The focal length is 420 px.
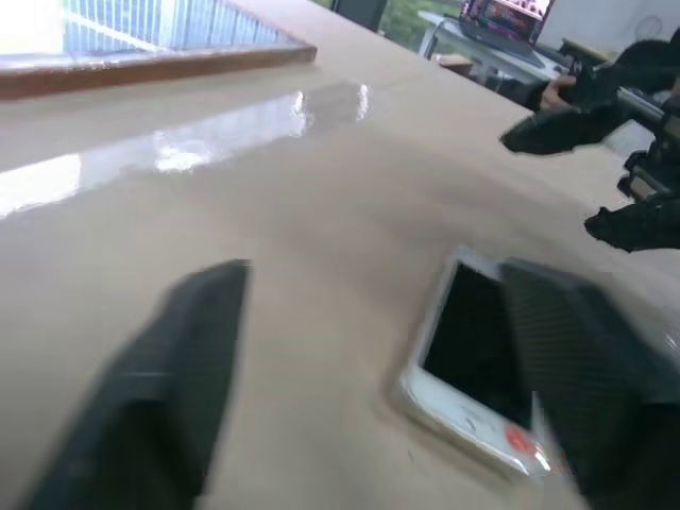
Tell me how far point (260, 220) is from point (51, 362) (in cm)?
10.4

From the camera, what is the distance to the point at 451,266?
22.4cm

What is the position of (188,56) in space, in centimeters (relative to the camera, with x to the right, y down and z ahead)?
(-10.0, -13.2, 27.3)

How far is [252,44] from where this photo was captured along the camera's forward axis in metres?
0.34

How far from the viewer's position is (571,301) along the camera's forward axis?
0.07 m

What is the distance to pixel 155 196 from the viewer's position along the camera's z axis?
0.19 metres

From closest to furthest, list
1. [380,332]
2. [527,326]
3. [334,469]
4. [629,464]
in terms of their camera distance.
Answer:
1. [629,464]
2. [527,326]
3. [334,469]
4. [380,332]

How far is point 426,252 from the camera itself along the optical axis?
22.6 cm

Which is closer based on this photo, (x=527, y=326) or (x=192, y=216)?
(x=527, y=326)

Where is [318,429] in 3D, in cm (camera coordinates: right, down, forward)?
(-0.7, 5.4, 13.0)

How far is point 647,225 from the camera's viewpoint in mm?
184

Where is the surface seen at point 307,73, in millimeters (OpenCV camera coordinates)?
(-29, -165, 375)

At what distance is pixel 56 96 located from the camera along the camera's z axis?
217mm

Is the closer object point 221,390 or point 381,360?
point 221,390

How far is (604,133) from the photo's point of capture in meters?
0.24

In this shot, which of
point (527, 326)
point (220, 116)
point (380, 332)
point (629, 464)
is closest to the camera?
point (629, 464)

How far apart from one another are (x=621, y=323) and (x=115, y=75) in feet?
0.88

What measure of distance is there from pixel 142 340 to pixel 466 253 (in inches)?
7.91

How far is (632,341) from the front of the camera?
0.216 feet

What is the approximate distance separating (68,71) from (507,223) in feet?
0.88

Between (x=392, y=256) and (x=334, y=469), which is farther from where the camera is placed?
(x=392, y=256)

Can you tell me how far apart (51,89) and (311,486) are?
0.22m

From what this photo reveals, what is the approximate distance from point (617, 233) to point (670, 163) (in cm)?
5.8
